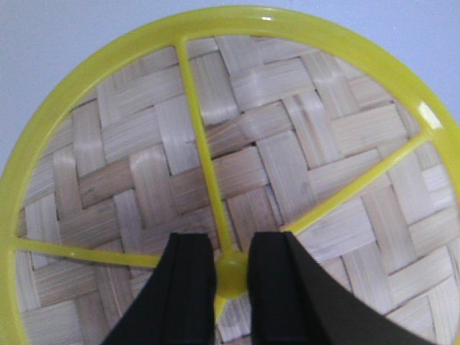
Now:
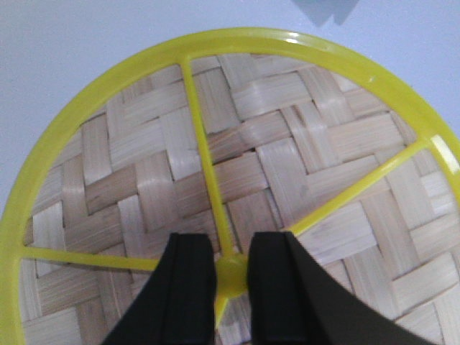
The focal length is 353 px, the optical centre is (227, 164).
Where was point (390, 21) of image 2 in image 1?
out of view
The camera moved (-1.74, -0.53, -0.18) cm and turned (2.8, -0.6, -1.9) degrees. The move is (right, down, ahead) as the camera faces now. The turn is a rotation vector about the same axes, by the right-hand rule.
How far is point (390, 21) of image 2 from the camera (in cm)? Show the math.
Same point in image 1: out of view, so can't triangulate
Estimated depth ≈ 34.9 cm
